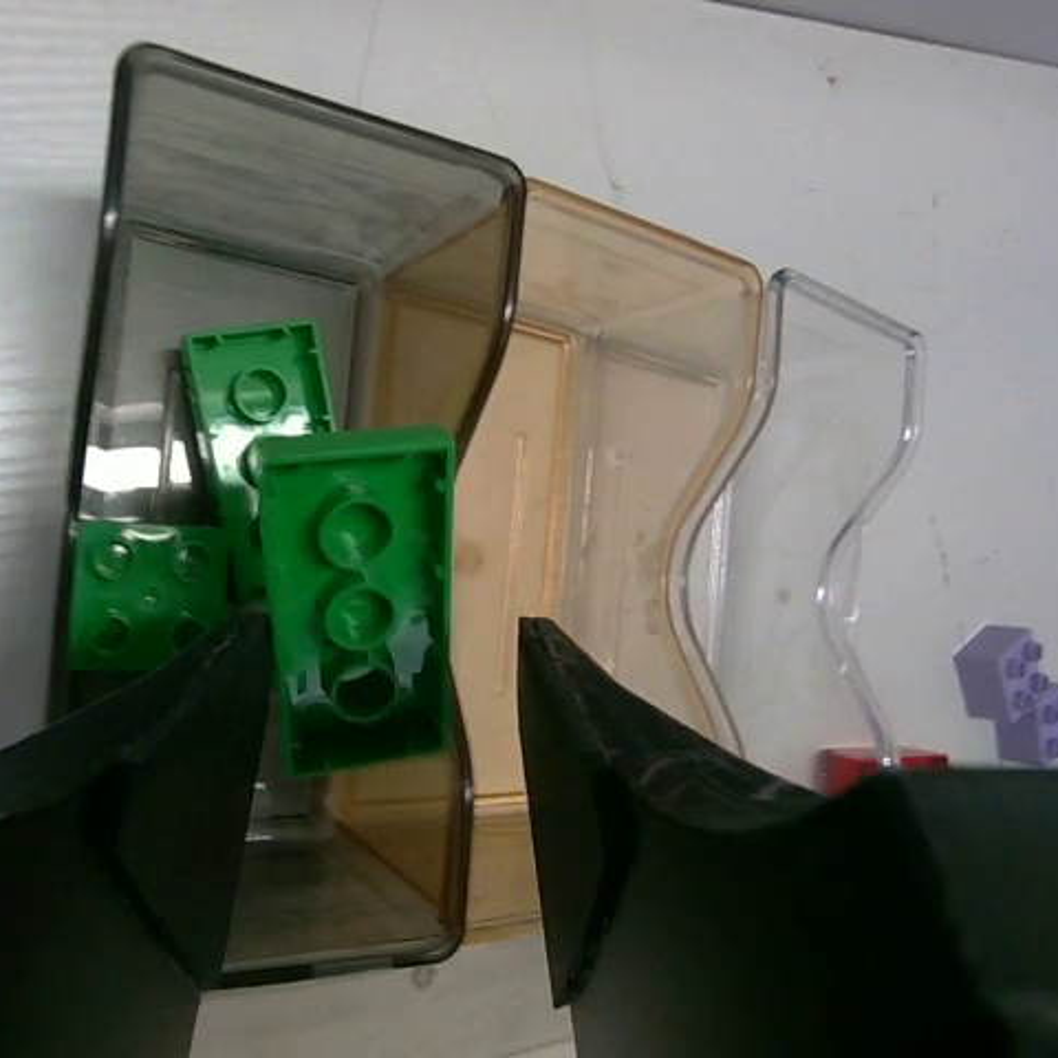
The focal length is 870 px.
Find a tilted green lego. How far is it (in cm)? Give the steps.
Pixel: (362, 583)
Opposite edges: (350, 430), (371, 762)
Size in pixels = sqrt((371 - 350)**2 + (762 - 430)**2) = 333 px
Real size ~ 6.4 cm
Depth = focal length * real size / size in pixels = 870 * 6.4 / 333 = 16.7 cm
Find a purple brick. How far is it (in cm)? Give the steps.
Pixel: (1026, 686)
Opposite edges: (1001, 627), (1001, 719)
Size in pixels = 719 - 627 = 92 px
Real size ~ 4.1 cm
Depth = focal length * real size / size in pixels = 870 * 4.1 / 92 = 38.8 cm
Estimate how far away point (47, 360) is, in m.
0.20
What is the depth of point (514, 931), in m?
0.18
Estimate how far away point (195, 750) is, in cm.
10.1
